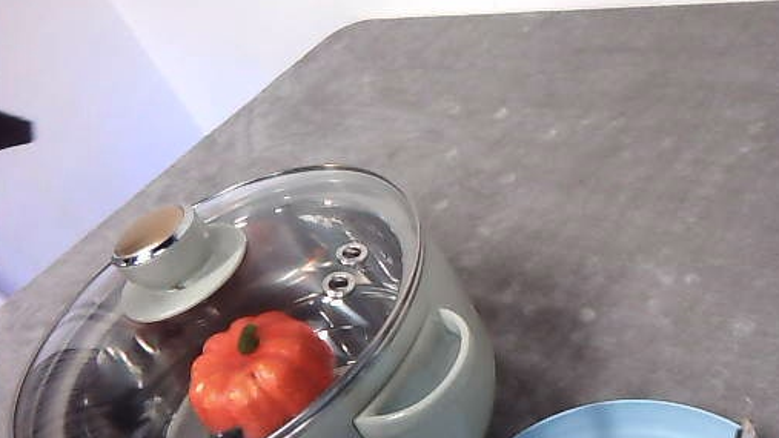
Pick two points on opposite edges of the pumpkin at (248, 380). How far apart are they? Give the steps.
Real size ≈ 7.9 cm
Edges: (197, 416), (315, 333)
Size in pixels = sqrt((315 - 197)^2 + (416 - 333)^2) = 144 px
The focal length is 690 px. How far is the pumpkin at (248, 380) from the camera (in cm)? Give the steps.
Depth = focal length * real size / size in pixels = 690 * 7.9 / 144 = 37.9 cm
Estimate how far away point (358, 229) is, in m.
0.44
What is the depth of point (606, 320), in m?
0.46
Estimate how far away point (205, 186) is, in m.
0.82
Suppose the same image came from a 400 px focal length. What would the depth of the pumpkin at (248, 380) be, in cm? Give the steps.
Depth = focal length * real size / size in pixels = 400 * 7.9 / 144 = 21.9 cm
